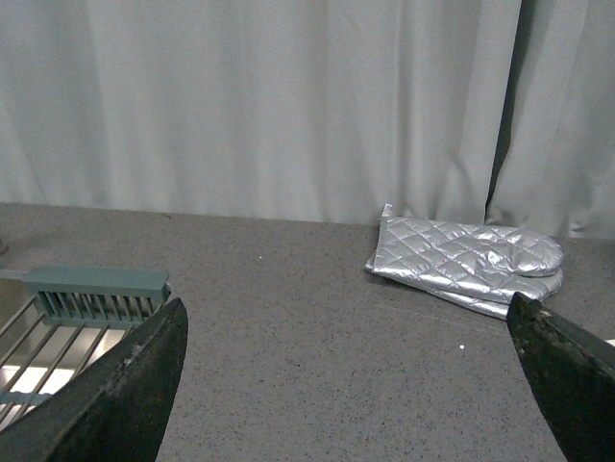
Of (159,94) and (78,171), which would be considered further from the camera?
(78,171)

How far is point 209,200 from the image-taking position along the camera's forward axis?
66.7 centimetres

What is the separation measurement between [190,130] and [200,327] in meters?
0.32

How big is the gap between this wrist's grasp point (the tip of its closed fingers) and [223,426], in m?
0.31

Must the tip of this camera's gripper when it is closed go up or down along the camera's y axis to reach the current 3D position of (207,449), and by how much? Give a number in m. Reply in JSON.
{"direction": "down", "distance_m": 0.171}

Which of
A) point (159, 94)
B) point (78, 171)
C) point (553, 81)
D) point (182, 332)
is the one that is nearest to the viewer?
point (182, 332)

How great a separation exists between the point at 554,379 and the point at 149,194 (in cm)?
68.5

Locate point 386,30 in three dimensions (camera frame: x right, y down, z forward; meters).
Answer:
(0.106, -0.274, 0.507)

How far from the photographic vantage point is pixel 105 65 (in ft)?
1.84

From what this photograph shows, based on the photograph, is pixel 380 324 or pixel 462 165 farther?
pixel 462 165

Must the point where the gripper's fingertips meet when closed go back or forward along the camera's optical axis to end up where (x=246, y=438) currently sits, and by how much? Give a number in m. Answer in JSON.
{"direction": "forward", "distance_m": 0.246}

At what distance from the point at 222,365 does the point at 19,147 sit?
0.54 metres

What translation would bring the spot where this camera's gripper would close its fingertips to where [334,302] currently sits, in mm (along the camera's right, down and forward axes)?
(26, 68, 400)

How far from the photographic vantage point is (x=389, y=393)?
38.9 cm

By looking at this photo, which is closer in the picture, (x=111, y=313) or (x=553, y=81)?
(x=111, y=313)

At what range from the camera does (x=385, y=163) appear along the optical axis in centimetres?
60.4

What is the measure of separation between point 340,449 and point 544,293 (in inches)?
13.08

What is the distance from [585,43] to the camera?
503 millimetres

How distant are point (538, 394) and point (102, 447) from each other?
9.2 centimetres

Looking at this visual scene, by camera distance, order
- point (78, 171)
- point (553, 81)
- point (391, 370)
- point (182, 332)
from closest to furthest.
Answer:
point (182, 332), point (391, 370), point (553, 81), point (78, 171)

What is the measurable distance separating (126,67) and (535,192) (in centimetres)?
65.8

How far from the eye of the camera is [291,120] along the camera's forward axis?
1.908 ft

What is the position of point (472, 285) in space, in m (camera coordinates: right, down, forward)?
(0.212, 0.063, 0.490)

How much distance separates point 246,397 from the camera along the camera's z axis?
0.38 meters

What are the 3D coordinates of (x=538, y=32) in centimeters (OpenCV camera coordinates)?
(30.2, -26.6, 49.5)

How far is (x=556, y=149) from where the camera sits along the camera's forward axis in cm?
57.7

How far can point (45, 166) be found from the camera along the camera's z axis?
660 millimetres
